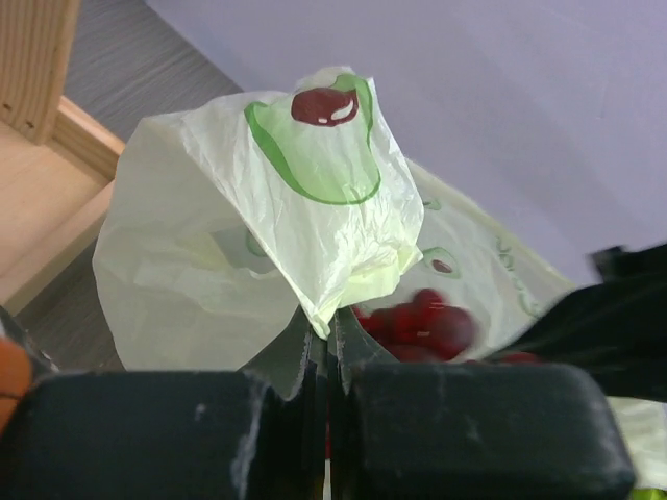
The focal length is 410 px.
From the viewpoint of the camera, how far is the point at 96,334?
0.361m

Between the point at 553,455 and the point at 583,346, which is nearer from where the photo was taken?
the point at 553,455

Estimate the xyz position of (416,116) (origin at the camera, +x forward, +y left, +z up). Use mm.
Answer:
(601, -120, 200)

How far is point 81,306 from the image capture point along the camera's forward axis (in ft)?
1.194

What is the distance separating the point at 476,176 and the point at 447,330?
1.670 ft

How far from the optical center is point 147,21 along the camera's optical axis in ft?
1.836

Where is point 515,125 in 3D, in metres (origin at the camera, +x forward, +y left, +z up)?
(0.562, -0.250, 0.175)

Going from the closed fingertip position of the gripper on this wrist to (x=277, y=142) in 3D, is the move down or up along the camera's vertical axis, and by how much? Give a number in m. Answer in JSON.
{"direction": "up", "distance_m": 0.052}

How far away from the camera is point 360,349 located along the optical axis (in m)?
0.093

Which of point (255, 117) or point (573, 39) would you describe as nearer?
point (255, 117)

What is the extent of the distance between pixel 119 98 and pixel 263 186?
459mm

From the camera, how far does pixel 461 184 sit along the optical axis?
0.655 meters

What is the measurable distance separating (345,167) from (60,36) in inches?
12.16

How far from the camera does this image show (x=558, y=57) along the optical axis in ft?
1.599

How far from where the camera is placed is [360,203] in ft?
0.414

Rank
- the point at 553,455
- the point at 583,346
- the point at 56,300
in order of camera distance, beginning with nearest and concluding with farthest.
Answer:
the point at 553,455 < the point at 583,346 < the point at 56,300

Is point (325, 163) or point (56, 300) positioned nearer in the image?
point (325, 163)

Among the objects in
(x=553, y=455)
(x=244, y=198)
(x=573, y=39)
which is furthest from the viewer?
(x=573, y=39)

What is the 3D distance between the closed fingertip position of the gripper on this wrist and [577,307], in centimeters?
12.7

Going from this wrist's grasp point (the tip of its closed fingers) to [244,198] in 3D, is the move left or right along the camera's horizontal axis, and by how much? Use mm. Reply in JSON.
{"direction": "left", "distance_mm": 23}

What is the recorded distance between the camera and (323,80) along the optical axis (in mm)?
137

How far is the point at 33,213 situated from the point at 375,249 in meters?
0.378

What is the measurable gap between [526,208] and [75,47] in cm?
65.4

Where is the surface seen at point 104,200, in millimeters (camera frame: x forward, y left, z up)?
(368, 208, 47)

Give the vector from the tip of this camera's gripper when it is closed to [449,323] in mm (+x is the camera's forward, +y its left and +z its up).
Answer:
(33, -55, -13)

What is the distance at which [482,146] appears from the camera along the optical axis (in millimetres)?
598

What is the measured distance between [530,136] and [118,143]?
51.5 cm
